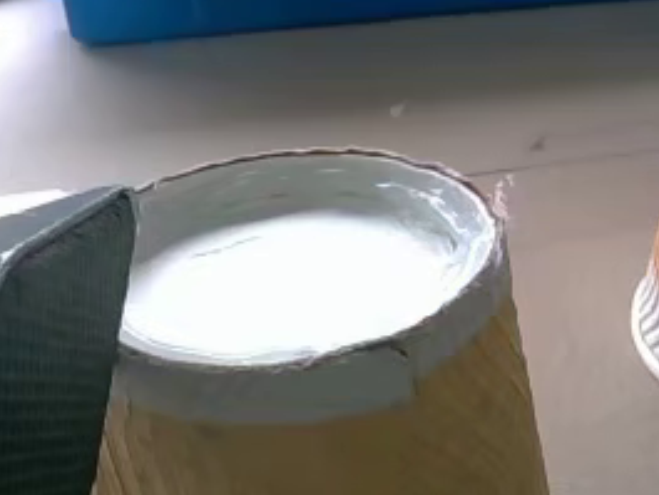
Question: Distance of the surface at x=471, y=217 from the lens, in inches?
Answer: 4.8 in.

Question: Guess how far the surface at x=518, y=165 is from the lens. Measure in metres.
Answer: 0.285 m.

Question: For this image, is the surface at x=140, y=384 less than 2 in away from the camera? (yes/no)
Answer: No.

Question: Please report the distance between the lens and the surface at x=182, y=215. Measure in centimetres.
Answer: 13.1 cm.

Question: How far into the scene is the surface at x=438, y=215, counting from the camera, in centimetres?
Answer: 12.6 cm.

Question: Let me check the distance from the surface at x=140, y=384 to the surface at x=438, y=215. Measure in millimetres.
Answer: 44 mm.

